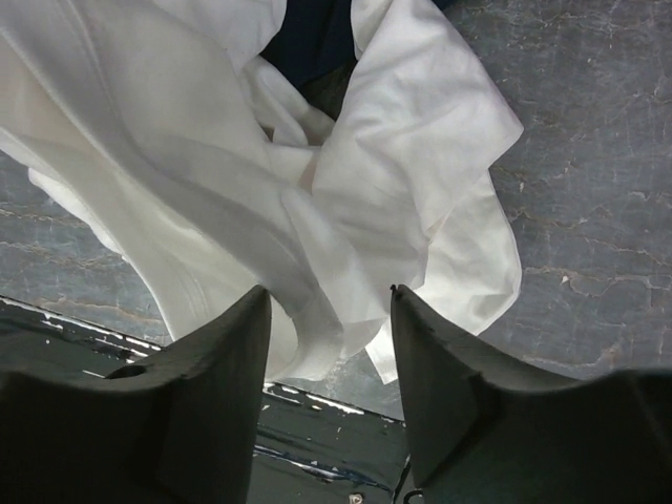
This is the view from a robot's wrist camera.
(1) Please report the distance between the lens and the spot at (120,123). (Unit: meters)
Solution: Depth: 0.141 m.
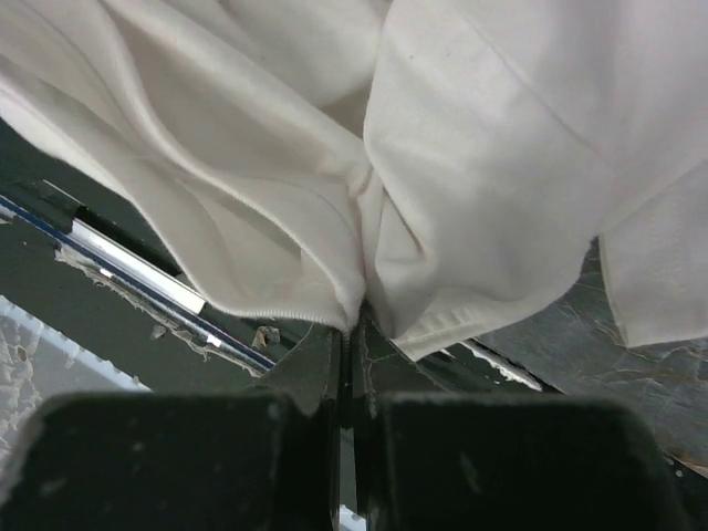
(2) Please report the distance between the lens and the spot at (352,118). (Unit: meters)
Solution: Depth: 0.126 m.
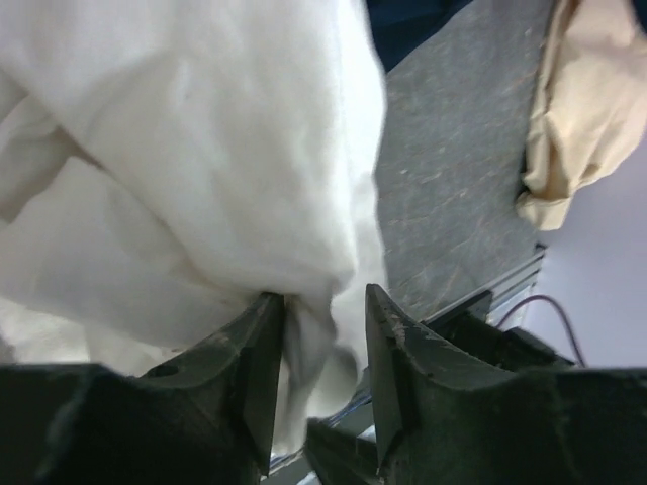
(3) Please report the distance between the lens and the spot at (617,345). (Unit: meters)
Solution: Depth: 0.684 m.
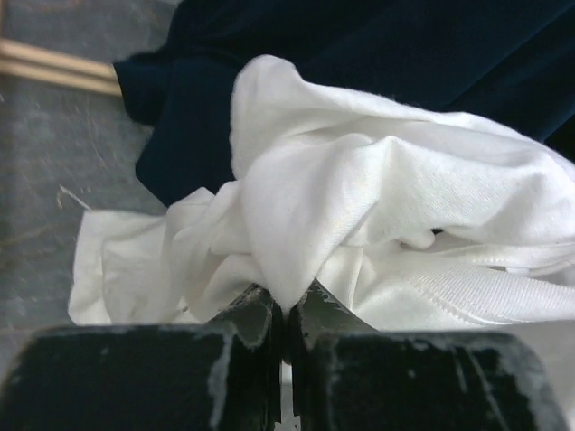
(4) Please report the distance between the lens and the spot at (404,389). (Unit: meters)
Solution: Depth: 0.030 m.
